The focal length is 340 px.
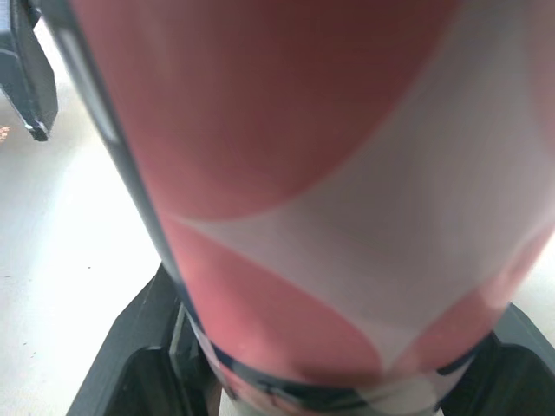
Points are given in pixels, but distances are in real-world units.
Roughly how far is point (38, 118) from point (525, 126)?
0.128 meters

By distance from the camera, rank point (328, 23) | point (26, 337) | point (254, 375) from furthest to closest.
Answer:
point (26, 337), point (254, 375), point (328, 23)

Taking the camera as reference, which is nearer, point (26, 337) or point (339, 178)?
point (339, 178)

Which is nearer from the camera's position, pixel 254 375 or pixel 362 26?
pixel 362 26

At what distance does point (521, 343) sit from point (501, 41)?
0.052m

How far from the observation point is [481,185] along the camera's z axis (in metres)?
0.048

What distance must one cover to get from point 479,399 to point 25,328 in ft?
0.394

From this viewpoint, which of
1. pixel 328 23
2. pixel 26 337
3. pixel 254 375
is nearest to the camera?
pixel 328 23

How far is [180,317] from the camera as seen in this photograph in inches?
2.50

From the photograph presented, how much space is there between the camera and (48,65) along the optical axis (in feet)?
0.406

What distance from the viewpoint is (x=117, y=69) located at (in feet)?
0.140

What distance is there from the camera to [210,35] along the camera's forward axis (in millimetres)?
37

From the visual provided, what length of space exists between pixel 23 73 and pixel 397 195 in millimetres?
123

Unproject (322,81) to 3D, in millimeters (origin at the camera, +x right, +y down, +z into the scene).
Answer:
(5, -14, 39)

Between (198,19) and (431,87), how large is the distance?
2.8 cm

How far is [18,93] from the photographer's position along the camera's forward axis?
10.9cm

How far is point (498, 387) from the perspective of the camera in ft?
0.204

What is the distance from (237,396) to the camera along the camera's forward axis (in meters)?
0.064

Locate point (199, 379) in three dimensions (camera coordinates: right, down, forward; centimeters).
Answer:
(-1.4, 3.1, 6.2)

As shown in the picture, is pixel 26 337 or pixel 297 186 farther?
pixel 26 337

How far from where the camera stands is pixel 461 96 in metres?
0.042

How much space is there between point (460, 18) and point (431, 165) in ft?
0.057

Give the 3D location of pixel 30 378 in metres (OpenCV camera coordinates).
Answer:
(-0.068, 0.047, 0.092)
